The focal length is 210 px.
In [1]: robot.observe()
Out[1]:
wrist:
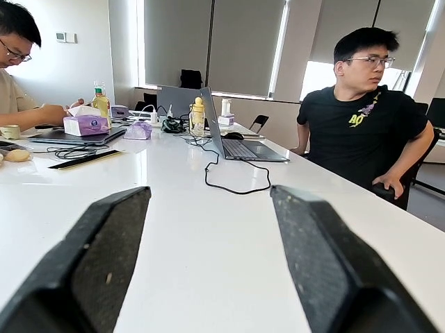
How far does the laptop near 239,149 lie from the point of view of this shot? Approx. 823 mm
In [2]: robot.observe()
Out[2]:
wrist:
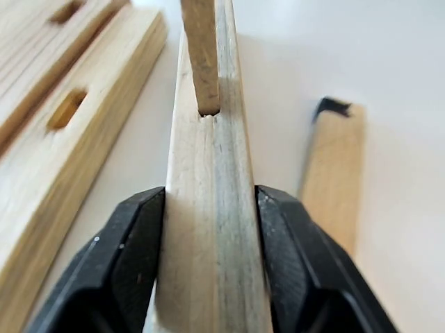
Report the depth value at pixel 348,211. Approx. 105 mm
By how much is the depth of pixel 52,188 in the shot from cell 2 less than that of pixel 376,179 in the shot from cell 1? 842 mm
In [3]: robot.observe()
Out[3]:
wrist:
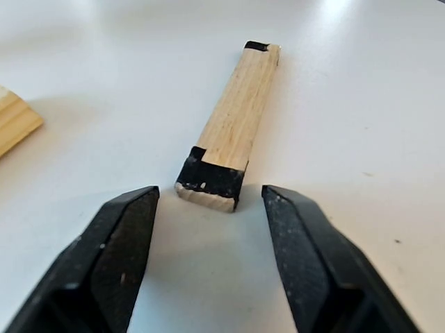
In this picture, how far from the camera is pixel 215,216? Approx. 101 mm
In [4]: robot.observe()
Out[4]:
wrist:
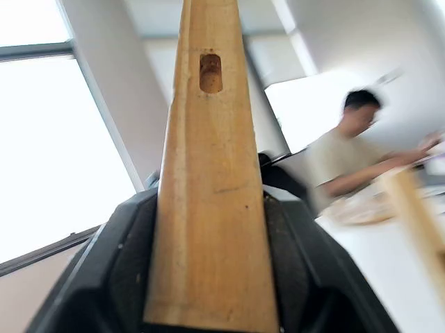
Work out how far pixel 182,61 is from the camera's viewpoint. Approx. 99 mm
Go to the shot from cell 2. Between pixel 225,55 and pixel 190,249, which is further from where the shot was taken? Pixel 225,55
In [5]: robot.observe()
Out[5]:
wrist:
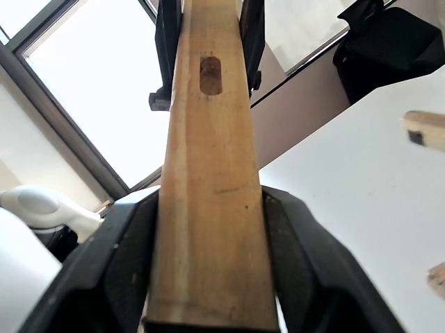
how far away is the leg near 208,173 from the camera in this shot Approx. 87 mm
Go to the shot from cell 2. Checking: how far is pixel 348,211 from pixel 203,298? Approx. 80 mm
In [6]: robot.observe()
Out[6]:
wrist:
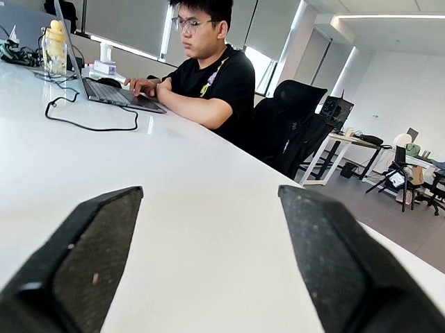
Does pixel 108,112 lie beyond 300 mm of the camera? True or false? True
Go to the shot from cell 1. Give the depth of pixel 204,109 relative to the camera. Approx. 980 mm
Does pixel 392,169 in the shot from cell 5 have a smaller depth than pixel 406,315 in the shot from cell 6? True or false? False
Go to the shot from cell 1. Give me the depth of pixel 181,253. Approx. 277 mm
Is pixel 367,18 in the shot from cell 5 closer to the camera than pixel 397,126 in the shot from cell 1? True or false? False
